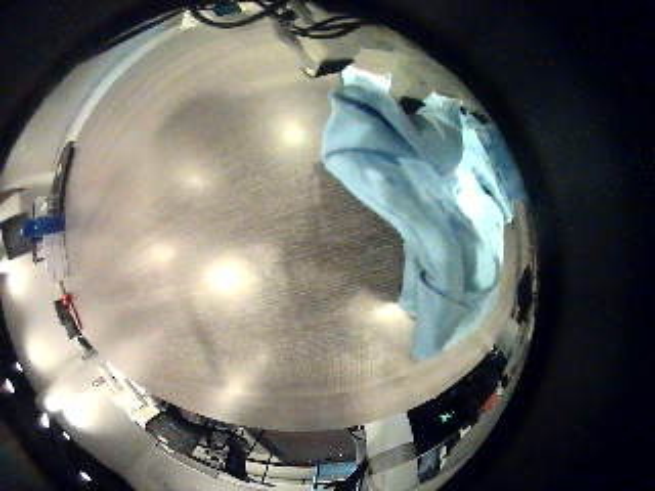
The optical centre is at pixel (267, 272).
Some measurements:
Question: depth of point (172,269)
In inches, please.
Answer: 5.1

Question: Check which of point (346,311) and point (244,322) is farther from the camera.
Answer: point (244,322)

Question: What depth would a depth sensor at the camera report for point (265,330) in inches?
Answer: 4.8

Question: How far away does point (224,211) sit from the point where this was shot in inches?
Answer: 4.2

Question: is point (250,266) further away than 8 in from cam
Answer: no

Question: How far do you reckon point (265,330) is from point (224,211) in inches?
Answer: 3.9

